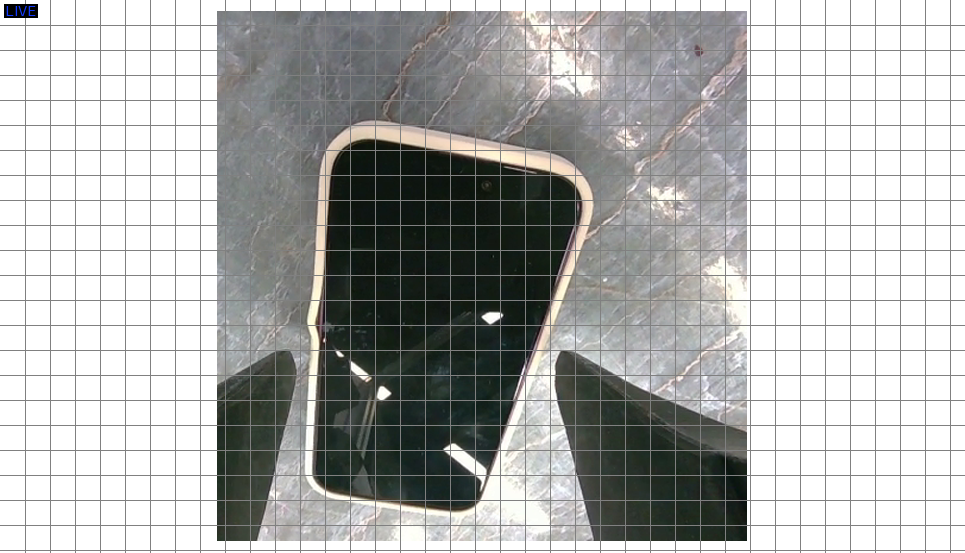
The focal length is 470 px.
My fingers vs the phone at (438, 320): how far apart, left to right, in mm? 5 to the right
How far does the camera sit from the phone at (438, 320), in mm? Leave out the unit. 147
